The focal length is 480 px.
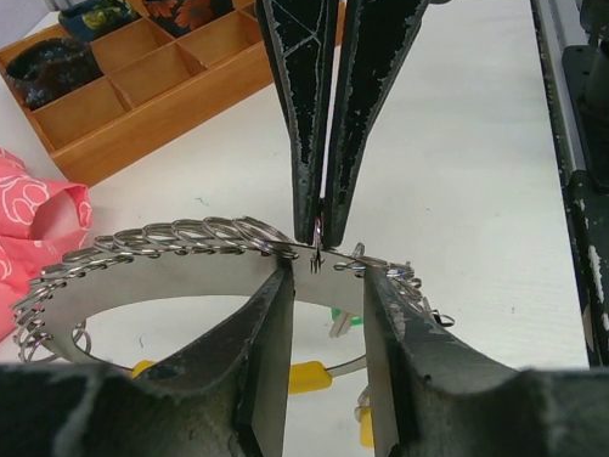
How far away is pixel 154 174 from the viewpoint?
1.536ft

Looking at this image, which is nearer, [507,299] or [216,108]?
[507,299]

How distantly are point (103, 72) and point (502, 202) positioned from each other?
0.427m

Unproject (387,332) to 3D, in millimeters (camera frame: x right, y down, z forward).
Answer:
(16, 20, 93)

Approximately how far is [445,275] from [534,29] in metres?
0.348

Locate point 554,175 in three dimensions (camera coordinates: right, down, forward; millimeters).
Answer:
(210, -44, 382)

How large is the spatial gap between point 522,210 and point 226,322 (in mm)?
328

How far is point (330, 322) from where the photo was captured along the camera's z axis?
338 mm

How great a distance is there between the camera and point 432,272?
1.139ft

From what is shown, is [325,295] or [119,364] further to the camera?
[119,364]

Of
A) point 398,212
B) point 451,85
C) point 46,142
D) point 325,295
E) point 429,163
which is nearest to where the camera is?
point 325,295

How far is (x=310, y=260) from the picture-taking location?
0.482ft

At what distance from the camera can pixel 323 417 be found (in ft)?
0.980

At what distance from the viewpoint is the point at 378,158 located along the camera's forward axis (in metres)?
0.429

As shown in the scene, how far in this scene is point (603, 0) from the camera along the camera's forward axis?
1.045ft

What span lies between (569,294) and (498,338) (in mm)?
62

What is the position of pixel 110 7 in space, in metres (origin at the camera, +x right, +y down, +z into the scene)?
(-0.234, -0.266, 0.575)

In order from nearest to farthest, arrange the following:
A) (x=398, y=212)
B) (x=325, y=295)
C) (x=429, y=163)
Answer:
(x=325, y=295) → (x=398, y=212) → (x=429, y=163)

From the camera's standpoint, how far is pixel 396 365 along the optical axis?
0.255 ft

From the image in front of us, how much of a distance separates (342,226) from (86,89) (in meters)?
0.464

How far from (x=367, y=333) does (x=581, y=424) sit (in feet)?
0.304

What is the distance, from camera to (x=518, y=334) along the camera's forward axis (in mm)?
307
